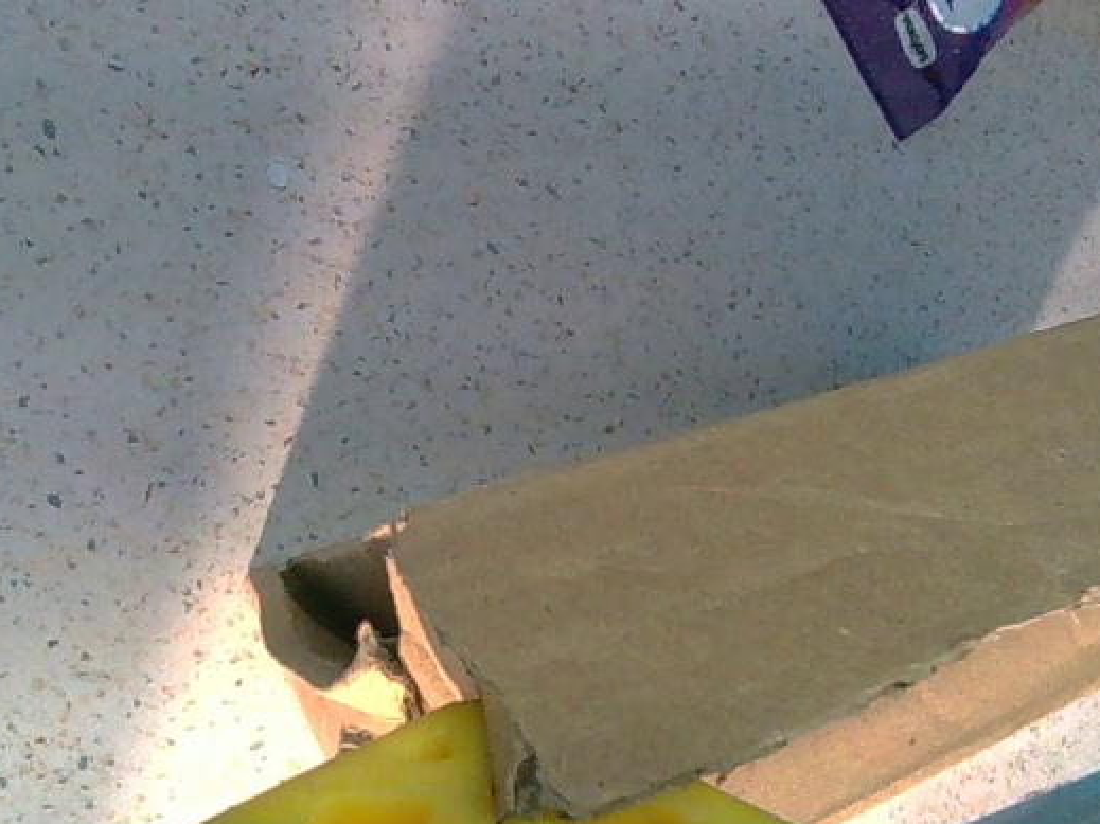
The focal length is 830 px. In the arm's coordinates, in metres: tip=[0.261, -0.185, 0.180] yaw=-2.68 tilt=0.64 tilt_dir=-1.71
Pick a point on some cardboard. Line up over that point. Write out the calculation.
Cardboard: pixel (800, 604)
Going straight down, the gripper lands at: (285, 589)
Offset right in the picture ≈ 0.027 m
Offset up in the picture ≈ 0.018 m
Picture right, in the arm's axes = (cos(yaw), sin(yaw)) = (cos(-2.68), sin(-2.68)) = (-0.895, -0.445)
Picture up, in the arm's axes = (-sin(yaw), cos(yaw)) = (0.445, -0.895)
Move = offset right × picture right + offset up × picture up = 0.027 × (-0.895, -0.445) + 0.018 × (0.445, -0.895) = (-0.016, -0.028) m
New position = tip + move = (0.261, -0.185) + (-0.016, -0.028) = (0.245, -0.213) m
Length of the move = √((-0.016)² + (-0.028)²) = 0.032 m
Lined up to begin with (within 0.02 m)? 0.032 ≥ 0.02, so no
